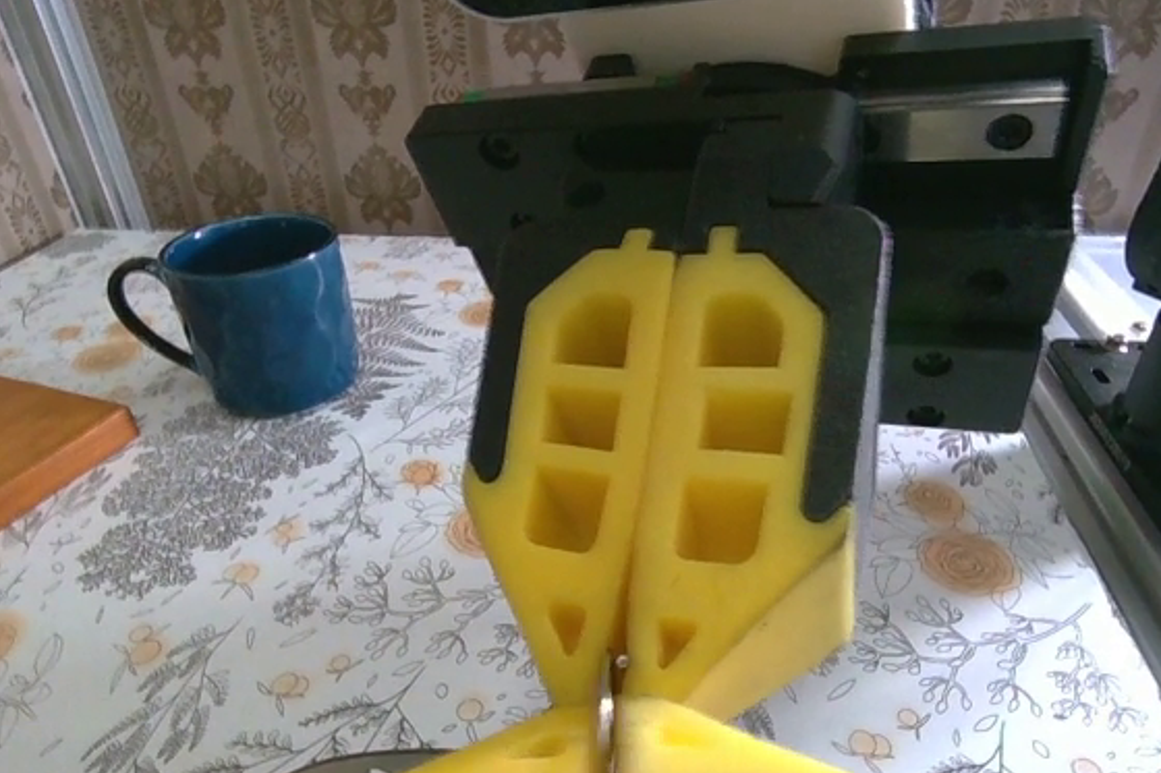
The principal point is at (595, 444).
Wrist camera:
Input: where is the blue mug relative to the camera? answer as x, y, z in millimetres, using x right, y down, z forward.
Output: [-163, -77, 383]
